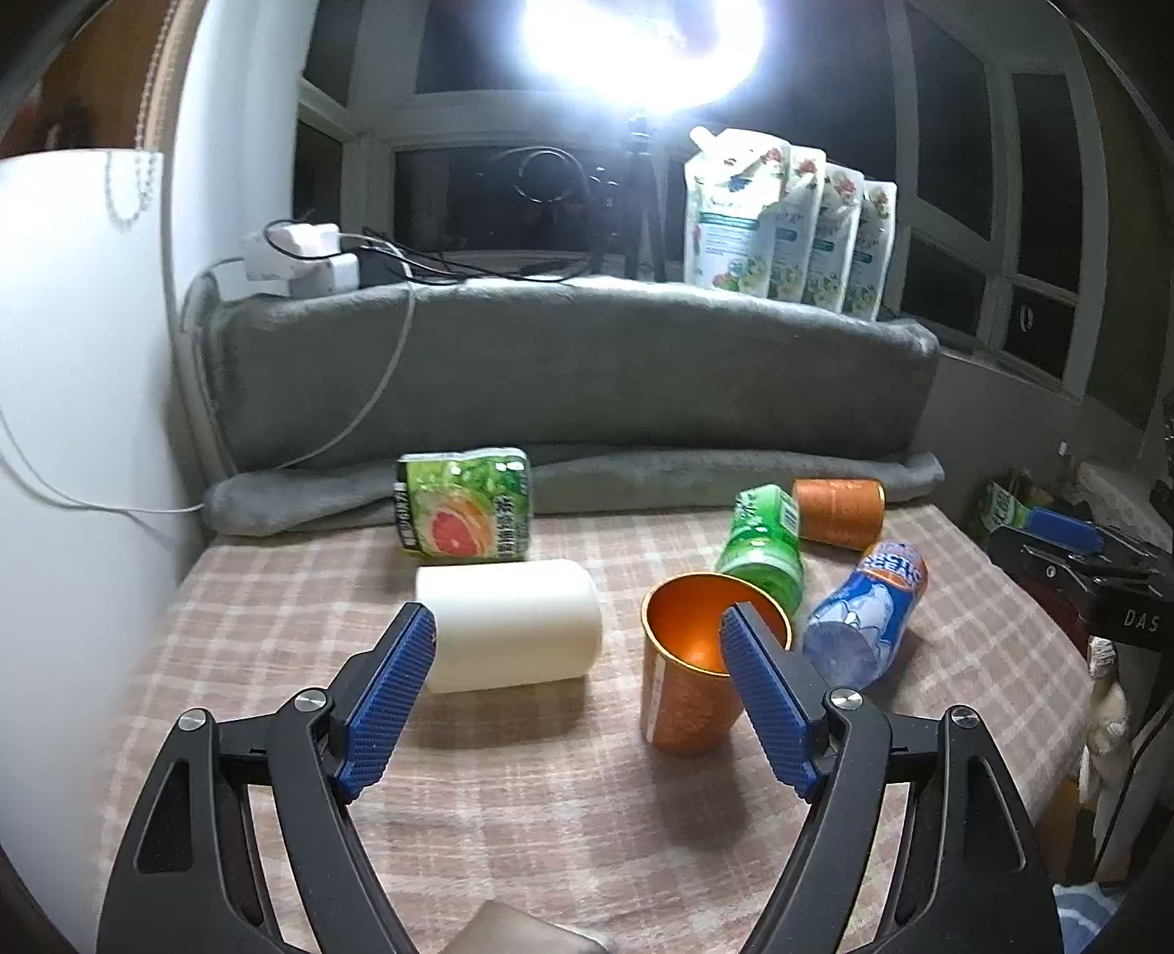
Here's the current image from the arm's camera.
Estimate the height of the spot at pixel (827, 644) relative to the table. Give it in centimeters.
roughly 3.8 centimeters
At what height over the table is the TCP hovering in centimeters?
roughly 13.7 centimeters
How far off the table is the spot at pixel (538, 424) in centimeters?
roughly 6.9 centimeters
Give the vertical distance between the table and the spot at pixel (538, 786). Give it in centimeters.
roughly 0.0 centimeters
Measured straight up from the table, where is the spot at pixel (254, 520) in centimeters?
roughly 2.3 centimeters
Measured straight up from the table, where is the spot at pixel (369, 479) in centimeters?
roughly 3.4 centimeters
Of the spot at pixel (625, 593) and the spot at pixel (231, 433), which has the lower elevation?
the spot at pixel (625, 593)
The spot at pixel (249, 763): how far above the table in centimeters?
roughly 15.9 centimeters
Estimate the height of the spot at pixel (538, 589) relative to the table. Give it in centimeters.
roughly 6.6 centimeters
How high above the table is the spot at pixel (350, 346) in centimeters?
roughly 15.3 centimeters
